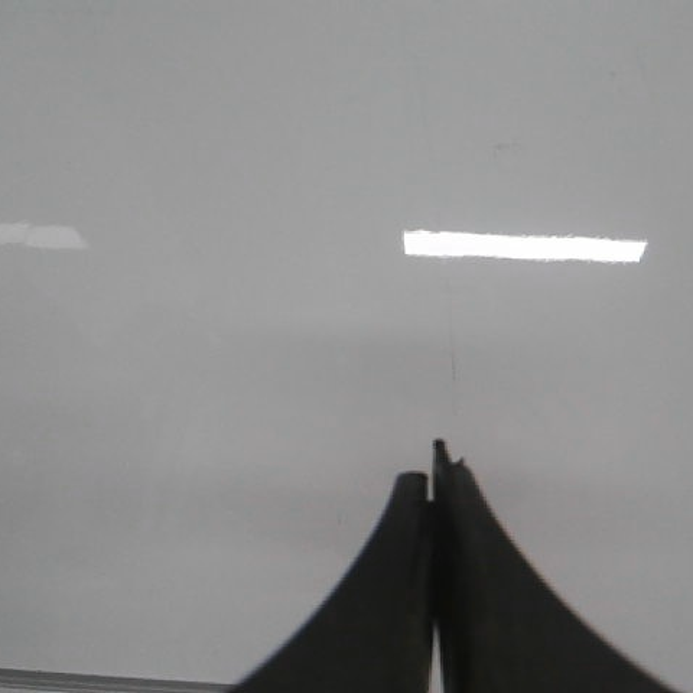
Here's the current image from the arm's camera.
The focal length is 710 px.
Q1. If we want the gripper farther from the grey edge strip at <52, 673>, do we nudge it right or left?
A1. right

Q2. Which way in the image should the gripper move, vertically, to close in on the grey edge strip at <52, 673>? Reply with up or down.
A2. down

Q3. Would the gripper's fingertips be short of the grey edge strip at <52, 673> after a 400 mm push forward?
A3. no

